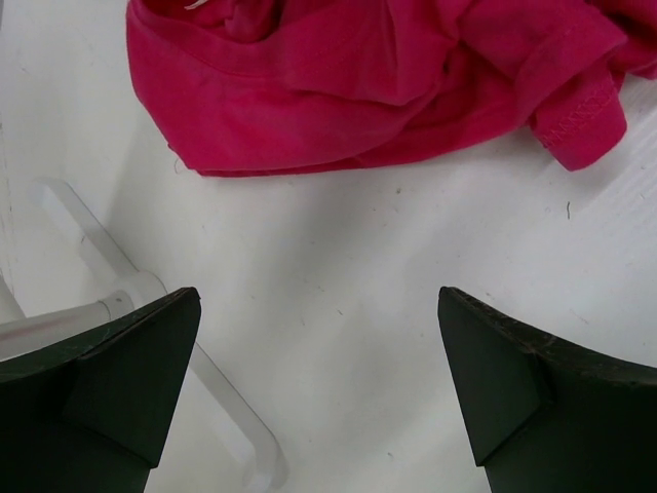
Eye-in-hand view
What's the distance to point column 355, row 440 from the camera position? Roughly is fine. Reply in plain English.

Maybe 26 cm.

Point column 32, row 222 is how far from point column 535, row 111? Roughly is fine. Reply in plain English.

Approximately 54 cm.

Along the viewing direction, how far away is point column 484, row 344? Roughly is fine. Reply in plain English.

That's 11 cm.

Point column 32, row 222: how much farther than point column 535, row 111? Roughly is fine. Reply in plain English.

Roughly 32 cm farther from the camera.

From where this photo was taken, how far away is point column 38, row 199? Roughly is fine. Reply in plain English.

It's about 40 cm away.

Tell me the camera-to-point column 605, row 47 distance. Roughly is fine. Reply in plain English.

It's about 12 cm away.

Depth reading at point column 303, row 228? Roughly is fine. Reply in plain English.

Approximately 26 cm.

